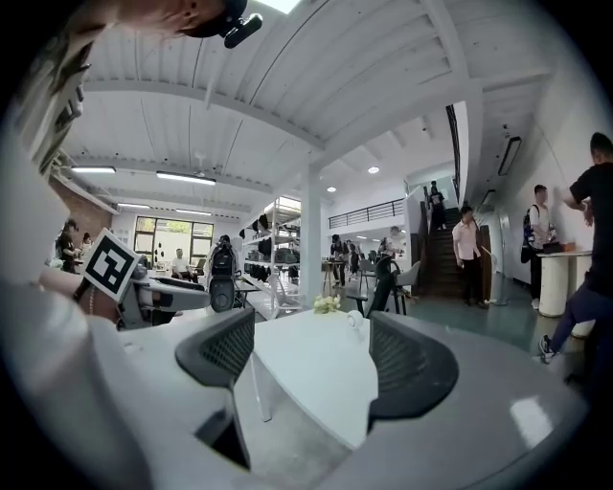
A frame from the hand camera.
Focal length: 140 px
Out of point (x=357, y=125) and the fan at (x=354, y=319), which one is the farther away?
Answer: I'd go with point (x=357, y=125).
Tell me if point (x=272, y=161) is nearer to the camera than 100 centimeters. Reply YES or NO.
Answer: NO
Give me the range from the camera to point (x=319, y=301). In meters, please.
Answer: 0.944 meters from the camera.
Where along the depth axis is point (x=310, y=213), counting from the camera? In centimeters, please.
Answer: Estimated at 218.0 centimeters.
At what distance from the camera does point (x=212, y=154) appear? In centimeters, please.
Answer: The camera is 208.4 centimeters from point (x=212, y=154).
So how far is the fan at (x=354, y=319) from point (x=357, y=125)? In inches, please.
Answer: Straight line: 81.9 inches.
